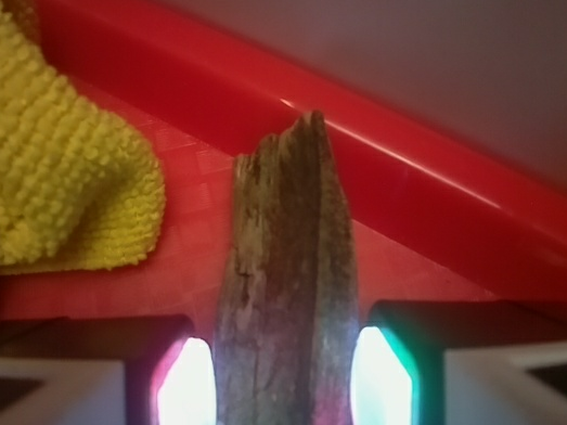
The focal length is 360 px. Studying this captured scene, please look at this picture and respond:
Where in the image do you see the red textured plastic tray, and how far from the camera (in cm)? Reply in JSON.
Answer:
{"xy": [449, 201], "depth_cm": 7.8}

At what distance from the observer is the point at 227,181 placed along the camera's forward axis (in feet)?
0.293

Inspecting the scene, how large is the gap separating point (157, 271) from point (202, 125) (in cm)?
3.7

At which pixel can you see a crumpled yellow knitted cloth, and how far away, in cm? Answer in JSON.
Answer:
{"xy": [27, 134], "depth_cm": 5.4}

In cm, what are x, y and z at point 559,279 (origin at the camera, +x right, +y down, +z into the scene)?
(6.4, 1.5, 7.9)

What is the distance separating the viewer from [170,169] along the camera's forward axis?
8.9 cm

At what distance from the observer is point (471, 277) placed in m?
0.088

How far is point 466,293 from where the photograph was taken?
0.285 feet

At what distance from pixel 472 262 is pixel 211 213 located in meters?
0.064

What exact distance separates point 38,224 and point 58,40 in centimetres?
5.9

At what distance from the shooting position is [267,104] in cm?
7.9

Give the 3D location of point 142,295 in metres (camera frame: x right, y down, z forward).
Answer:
(-0.031, 0.019, 0.078)

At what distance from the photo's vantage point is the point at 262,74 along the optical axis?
80 mm

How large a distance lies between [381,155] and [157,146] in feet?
0.181

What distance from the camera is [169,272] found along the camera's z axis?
8.0cm

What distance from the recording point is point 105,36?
3.23 inches
